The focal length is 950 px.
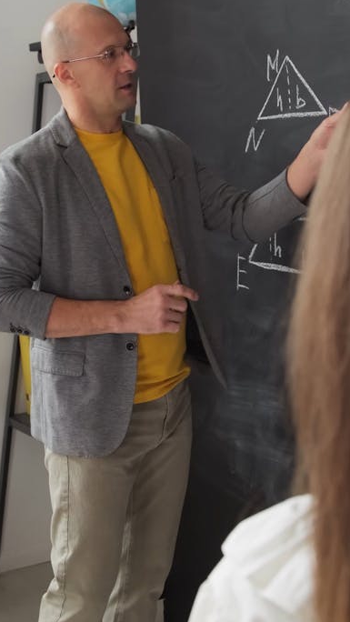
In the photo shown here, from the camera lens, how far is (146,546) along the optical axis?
222 centimetres

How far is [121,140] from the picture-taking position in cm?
217

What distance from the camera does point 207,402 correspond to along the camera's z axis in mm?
2584

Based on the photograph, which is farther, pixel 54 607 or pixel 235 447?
pixel 235 447

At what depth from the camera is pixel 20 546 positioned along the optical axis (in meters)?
3.46

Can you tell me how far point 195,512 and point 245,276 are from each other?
0.74 metres

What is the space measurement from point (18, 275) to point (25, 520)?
1698 millimetres

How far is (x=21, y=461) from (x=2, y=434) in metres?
0.13

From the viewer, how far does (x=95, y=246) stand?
2.04 m

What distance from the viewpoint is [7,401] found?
334 cm

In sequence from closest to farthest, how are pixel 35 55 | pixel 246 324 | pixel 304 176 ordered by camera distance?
pixel 304 176, pixel 246 324, pixel 35 55

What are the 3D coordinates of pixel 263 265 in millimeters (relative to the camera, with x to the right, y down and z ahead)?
(215, -110, 2320)

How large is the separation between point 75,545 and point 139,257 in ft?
2.10

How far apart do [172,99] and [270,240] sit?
1.73 feet

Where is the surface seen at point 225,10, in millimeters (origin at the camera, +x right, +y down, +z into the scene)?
(123, -727, 2309)

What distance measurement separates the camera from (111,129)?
2150mm

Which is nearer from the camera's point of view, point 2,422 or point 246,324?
point 246,324

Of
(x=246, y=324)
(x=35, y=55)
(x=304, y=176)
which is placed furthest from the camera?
(x=35, y=55)

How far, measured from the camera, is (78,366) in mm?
2042

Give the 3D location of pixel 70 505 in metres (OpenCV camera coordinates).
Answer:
(-0.23, 0.42, 2.05)

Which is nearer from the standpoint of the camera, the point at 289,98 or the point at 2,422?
the point at 289,98

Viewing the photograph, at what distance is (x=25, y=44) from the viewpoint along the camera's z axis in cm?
324

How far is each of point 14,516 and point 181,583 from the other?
89 centimetres
